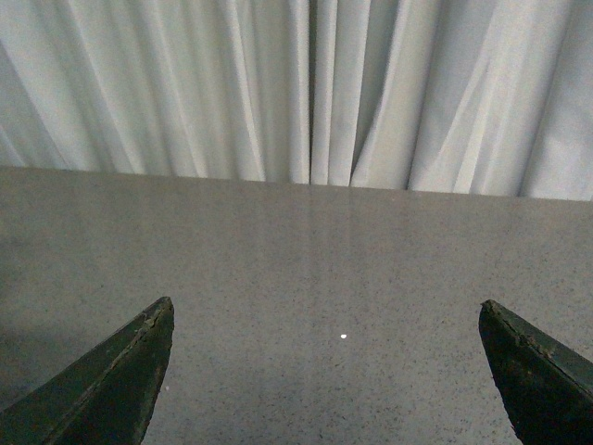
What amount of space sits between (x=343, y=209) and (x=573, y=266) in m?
0.330

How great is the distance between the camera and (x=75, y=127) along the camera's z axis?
747 mm

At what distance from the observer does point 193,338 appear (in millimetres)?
397

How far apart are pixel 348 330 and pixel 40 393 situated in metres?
0.363

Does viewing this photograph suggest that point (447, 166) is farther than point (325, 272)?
Yes

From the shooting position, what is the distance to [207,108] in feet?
2.223

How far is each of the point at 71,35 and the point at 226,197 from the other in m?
0.381

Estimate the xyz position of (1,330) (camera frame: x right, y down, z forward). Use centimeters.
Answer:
(-33.4, 11.7, 41.4)

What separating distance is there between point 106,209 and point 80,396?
0.651 meters

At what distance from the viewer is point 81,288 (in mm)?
469

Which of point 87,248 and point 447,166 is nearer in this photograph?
point 87,248

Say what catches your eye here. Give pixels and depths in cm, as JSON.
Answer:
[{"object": "white pleated curtain", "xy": [306, 94], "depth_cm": 60.2}]

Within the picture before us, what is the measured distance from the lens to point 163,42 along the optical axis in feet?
1.954

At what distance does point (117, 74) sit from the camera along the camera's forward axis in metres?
0.663

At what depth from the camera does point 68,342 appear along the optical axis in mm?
397

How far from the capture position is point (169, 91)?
2.110 ft

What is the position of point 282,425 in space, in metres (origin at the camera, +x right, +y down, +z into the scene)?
(-0.012, 0.171, 0.315)

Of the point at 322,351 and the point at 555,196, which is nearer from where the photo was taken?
the point at 322,351
